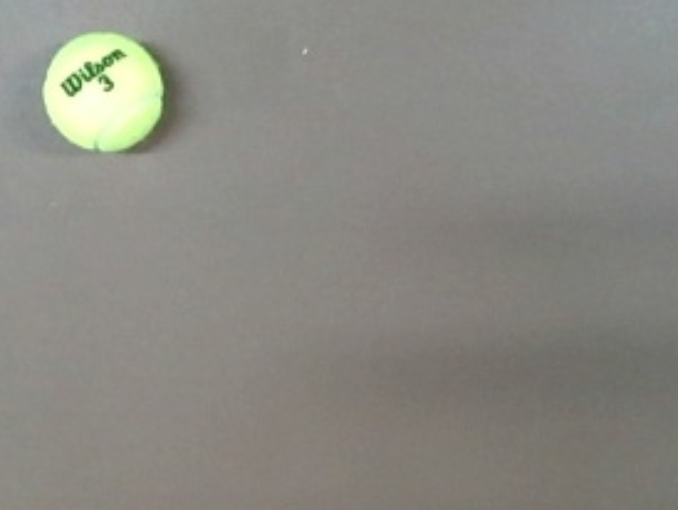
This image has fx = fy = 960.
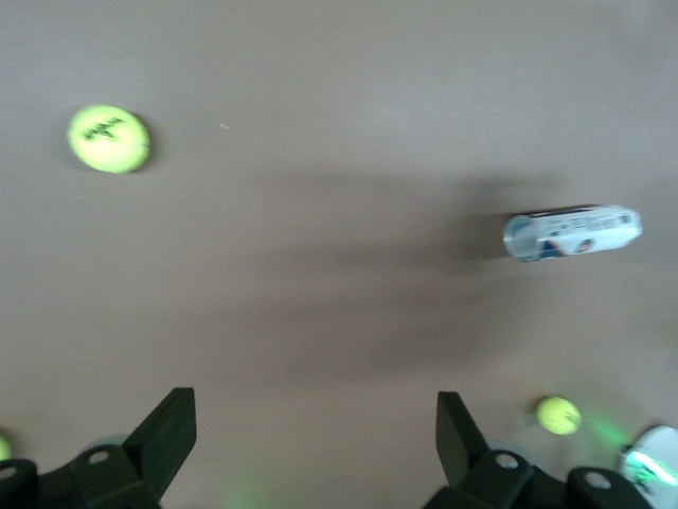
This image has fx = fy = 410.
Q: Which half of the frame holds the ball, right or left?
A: Left
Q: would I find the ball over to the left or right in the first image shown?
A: Left
